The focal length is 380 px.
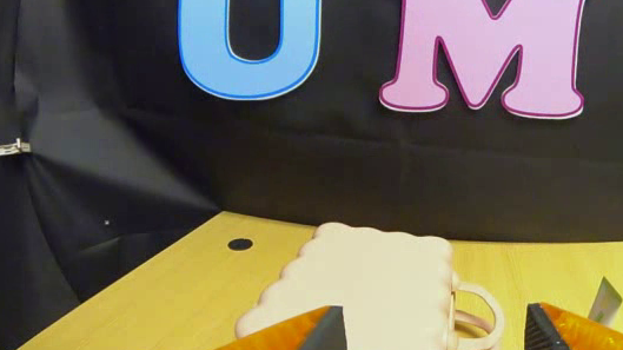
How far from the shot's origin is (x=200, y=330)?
1.768 ft

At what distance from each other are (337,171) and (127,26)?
0.61 m

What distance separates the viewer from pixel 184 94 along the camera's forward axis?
2.484ft

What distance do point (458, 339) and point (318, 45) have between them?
549 millimetres

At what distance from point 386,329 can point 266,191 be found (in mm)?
538

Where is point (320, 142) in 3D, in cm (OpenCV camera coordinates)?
(1.7, -7.0, 71.1)

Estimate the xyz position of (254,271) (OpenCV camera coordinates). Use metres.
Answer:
(-0.118, 0.209, 0.708)

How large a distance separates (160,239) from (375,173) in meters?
0.61

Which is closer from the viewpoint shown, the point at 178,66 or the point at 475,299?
the point at 475,299

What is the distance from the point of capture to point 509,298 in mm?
543

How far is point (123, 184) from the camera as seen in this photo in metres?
0.88

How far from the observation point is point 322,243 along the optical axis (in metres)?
0.52

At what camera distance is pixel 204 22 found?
65.9 cm

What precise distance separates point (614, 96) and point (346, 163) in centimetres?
52.2

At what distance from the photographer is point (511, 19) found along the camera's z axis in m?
0.50

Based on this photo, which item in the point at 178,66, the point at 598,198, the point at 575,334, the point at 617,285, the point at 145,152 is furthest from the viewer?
the point at 145,152

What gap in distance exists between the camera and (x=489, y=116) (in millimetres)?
578

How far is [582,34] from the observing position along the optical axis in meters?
0.47

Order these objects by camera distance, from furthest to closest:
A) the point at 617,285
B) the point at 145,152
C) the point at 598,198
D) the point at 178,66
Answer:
1. the point at 145,152
2. the point at 178,66
3. the point at 598,198
4. the point at 617,285

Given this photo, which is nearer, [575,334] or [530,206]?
[575,334]

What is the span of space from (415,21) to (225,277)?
24.38 inches

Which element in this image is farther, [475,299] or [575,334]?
[475,299]

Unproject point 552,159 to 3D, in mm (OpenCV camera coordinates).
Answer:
(428, -24, 574)
